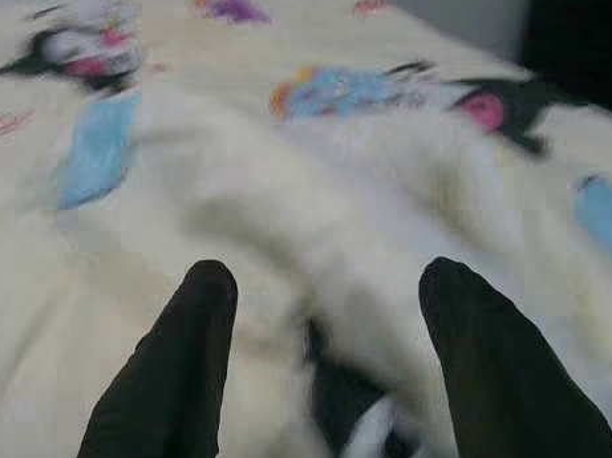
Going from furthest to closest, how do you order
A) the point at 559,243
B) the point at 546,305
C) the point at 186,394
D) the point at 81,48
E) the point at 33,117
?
the point at 81,48 > the point at 33,117 > the point at 559,243 > the point at 546,305 > the point at 186,394

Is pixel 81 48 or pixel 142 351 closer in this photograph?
pixel 142 351

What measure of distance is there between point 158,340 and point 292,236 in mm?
154

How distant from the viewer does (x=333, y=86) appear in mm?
575

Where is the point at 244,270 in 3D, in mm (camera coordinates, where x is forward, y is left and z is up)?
(251, 29, -19)

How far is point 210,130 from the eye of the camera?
0.879 feet

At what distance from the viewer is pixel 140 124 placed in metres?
0.284

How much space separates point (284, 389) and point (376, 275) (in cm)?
7.4

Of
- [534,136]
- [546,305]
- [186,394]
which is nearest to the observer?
[186,394]

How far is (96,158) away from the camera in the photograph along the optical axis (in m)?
0.286

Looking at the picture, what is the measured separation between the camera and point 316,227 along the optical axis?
22.4 centimetres

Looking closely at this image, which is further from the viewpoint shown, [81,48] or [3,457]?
[81,48]

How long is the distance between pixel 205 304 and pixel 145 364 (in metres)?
0.017

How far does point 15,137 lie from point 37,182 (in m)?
0.261

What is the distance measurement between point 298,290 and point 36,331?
136mm

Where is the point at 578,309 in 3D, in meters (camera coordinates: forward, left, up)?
(0.243, -0.119, -0.035)

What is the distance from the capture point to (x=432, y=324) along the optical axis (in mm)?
106

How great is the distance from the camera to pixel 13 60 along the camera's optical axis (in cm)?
68.4

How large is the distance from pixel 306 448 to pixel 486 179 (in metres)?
0.172

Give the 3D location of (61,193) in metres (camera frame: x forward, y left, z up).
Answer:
(0.293, 0.136, 0.020)

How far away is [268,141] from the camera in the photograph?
0.842 feet

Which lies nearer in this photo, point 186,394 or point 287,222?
point 186,394

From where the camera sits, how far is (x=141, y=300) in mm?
262
